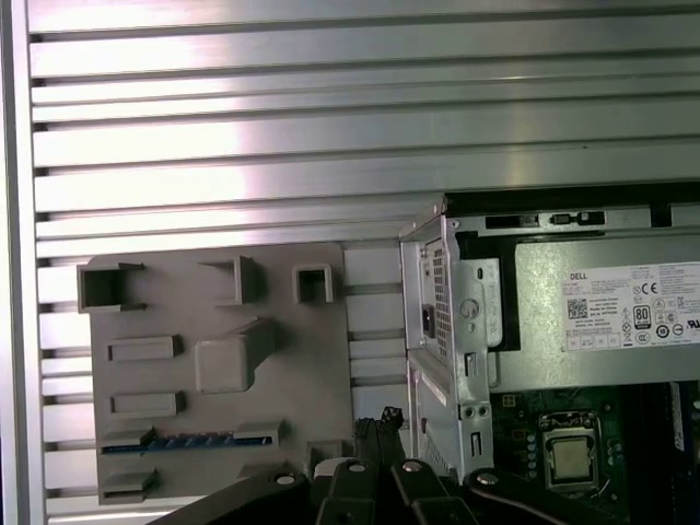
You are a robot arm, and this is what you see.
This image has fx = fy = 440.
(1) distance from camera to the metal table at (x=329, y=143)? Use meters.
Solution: It's roughly 0.380 m from the lens.
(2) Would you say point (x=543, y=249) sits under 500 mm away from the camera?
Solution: yes
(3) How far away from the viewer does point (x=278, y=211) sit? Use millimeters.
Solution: About 378 mm from the camera.
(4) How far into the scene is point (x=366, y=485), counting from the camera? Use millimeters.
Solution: Approximately 99 mm.
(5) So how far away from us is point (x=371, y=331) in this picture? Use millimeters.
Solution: 378 mm or so.
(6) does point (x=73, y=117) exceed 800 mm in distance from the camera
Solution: no
